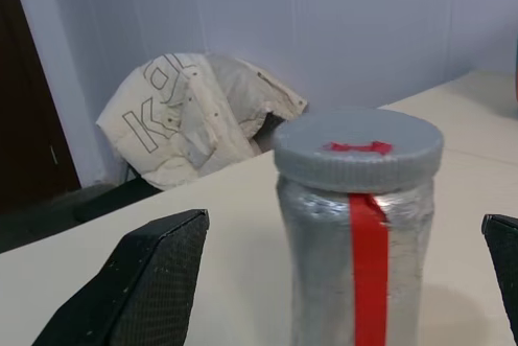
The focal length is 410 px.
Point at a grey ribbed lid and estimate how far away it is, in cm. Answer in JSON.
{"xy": [305, 158], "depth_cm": 11.5}
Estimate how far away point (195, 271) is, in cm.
9.5
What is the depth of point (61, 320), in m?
0.061
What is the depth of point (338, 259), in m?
0.118
